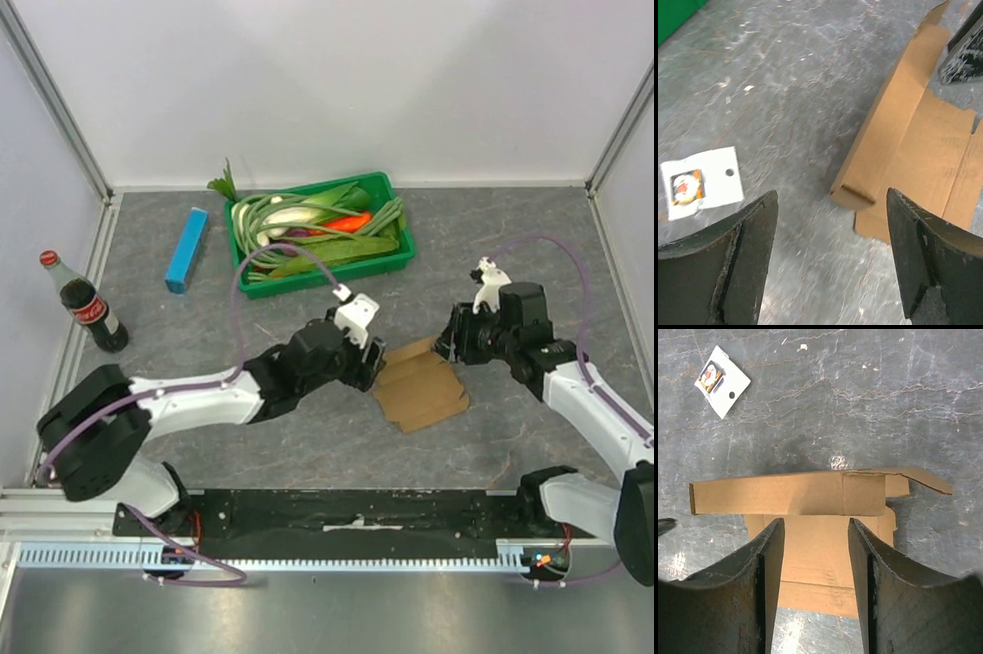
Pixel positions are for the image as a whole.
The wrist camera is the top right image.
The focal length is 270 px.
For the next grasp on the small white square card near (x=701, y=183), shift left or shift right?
left
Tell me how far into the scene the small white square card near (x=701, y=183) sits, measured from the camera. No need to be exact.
23 cm
